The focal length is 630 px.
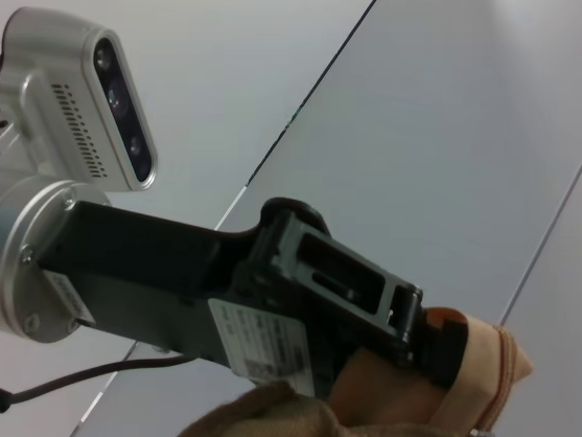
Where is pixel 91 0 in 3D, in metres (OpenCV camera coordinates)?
(-0.211, -0.231, 0.674)

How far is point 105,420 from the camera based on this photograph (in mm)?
743

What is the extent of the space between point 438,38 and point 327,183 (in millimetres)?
229

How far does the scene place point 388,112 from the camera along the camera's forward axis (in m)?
0.750

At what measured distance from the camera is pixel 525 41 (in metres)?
0.701

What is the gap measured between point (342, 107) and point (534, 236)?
320 millimetres

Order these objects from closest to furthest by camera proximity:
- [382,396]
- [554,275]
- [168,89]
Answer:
[382,396] < [554,275] < [168,89]

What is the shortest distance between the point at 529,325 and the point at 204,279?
1.263ft

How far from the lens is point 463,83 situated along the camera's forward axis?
713mm

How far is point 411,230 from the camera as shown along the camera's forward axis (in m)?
0.640

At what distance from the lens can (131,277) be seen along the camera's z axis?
22.5 centimetres

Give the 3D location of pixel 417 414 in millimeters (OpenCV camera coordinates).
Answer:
(38, 59, 193)

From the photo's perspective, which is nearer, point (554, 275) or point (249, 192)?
point (554, 275)

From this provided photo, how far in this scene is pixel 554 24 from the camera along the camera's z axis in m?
0.694

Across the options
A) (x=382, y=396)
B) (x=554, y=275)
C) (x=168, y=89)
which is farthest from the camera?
(x=168, y=89)

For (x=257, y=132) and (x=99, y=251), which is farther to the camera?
(x=257, y=132)

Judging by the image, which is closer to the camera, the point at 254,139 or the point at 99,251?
the point at 99,251

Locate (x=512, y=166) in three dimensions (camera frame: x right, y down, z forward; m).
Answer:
(0.216, -0.051, 0.618)

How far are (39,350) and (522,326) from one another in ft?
1.718

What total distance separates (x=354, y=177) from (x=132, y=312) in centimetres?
50.5

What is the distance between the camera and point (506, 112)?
659 millimetres

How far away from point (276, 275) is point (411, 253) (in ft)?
1.488

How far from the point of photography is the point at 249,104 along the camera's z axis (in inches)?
31.83
